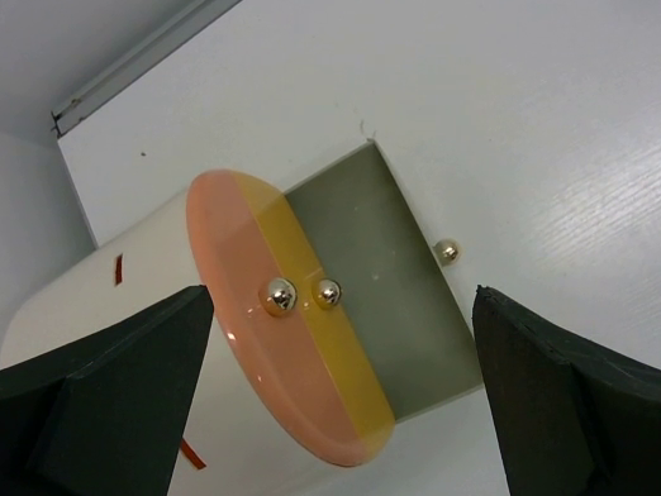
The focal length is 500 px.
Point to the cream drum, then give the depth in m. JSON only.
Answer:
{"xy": [101, 287], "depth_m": 0.303}

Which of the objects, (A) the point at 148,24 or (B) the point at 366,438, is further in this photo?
(A) the point at 148,24

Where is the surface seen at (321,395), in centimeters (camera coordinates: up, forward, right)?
(-8.9, 30.1, -0.5)

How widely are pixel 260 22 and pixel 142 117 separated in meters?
0.184

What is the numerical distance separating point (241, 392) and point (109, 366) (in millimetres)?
176

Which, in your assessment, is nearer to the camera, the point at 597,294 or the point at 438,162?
the point at 597,294

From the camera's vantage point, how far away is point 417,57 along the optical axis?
49.7cm

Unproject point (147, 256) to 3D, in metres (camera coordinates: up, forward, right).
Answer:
(-0.005, 0.293, -0.106)

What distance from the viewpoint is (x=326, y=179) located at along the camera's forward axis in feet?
1.384

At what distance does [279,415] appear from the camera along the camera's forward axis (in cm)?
26.2

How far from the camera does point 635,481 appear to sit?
0.204ft

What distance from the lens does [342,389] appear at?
12.95 inches

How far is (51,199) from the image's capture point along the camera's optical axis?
28.05 inches

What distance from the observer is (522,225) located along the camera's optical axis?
449mm

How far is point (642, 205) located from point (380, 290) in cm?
24.4

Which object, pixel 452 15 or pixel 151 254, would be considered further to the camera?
pixel 452 15

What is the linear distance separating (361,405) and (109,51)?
55.6 cm

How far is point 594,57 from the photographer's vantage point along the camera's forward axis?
439mm
